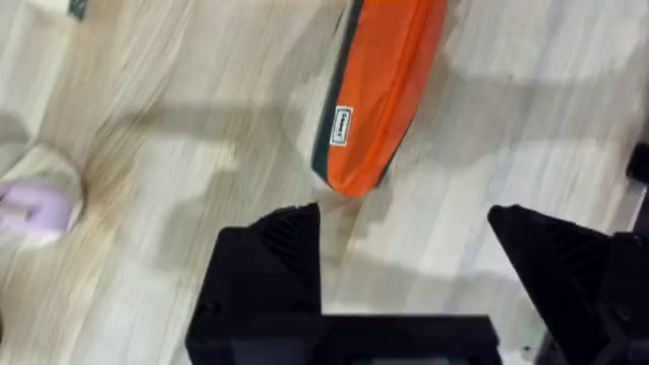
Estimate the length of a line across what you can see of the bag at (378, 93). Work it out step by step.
Physical size ≈ 9.5 cm
Edges: (332, 81), (418, 104)
Apparent size = √((418 - 332)² + (104 - 81)²) = 89 px
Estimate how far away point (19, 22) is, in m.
0.331
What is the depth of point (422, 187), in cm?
41.9
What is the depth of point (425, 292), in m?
0.431
